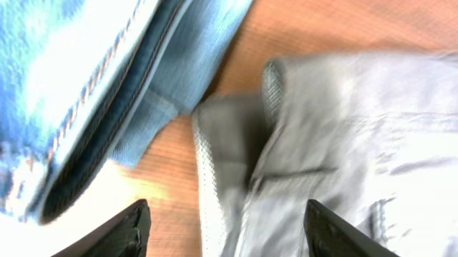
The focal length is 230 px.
In 3D, how far are the fingertips from the grey cloth @ <342, 140> (cm)? No need to be exact.
Answer: 9 centimetres
